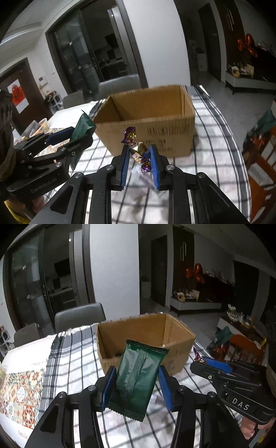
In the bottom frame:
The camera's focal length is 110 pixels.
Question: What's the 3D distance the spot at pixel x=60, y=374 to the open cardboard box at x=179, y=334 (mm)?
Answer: 453 millimeters

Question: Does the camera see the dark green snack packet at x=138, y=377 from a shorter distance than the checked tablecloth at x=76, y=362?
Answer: yes

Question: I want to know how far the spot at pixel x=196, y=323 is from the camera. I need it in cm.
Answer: 207.6 centimeters

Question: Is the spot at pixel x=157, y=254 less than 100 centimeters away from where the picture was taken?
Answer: no

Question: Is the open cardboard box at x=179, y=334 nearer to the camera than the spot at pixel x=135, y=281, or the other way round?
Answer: the open cardboard box at x=179, y=334

